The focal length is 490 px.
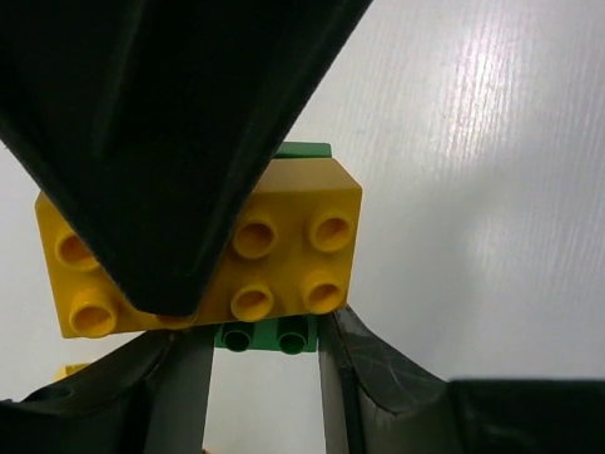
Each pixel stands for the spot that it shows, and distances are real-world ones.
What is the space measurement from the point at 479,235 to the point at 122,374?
271 mm

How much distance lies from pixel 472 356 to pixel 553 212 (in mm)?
100

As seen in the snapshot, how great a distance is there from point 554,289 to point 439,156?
0.355 ft

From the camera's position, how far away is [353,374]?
3.27 inches

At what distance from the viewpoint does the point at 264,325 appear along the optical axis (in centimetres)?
12.9

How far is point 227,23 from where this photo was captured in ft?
0.198

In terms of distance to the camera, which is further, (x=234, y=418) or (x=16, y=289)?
(x=16, y=289)

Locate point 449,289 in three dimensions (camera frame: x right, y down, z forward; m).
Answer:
(0.093, 0.039, 0.312)

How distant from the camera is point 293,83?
0.214 ft

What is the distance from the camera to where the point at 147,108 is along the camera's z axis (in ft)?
0.213

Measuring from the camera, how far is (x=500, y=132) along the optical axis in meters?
0.318

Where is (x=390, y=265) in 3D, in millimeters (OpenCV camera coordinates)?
(58, 25, 326)

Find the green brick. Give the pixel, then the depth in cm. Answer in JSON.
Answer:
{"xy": [264, 340], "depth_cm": 13.1}

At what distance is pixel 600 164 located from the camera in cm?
29.7

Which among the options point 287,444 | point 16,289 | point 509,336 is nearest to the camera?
point 509,336

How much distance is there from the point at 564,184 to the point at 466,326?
104 millimetres

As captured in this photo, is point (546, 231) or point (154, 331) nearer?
point (154, 331)

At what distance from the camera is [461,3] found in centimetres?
33.9
